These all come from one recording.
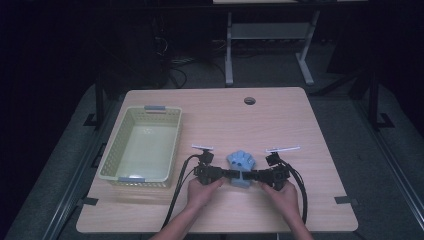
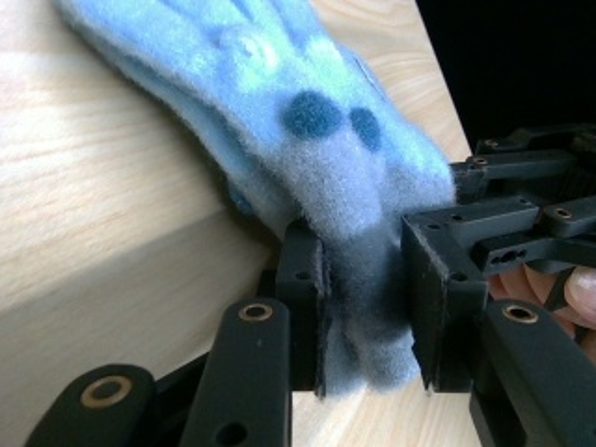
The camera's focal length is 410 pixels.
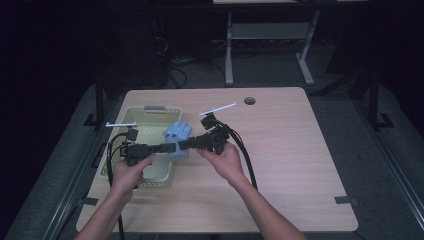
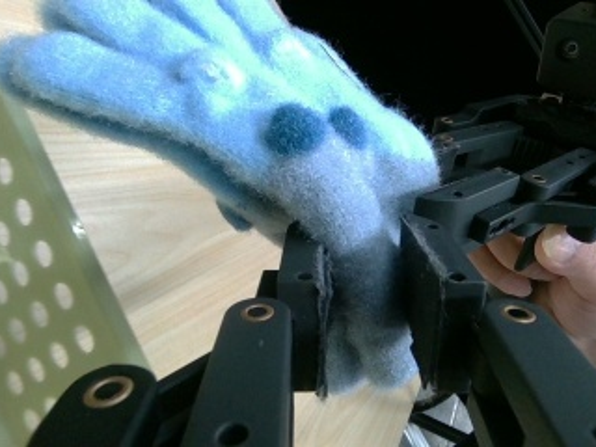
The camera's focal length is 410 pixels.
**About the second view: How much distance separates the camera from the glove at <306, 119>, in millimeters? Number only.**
78

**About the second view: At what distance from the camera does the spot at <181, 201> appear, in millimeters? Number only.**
102

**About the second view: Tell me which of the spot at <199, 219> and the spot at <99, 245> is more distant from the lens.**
spot at <199, 219>

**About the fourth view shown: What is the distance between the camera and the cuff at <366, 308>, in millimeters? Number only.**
82

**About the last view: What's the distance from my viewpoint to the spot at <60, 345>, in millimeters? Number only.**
139

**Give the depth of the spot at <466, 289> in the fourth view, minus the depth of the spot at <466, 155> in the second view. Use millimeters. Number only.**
-295

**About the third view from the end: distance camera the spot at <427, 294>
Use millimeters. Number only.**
74

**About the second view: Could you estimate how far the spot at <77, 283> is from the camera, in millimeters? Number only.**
79

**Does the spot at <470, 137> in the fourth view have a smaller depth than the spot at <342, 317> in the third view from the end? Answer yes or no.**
No

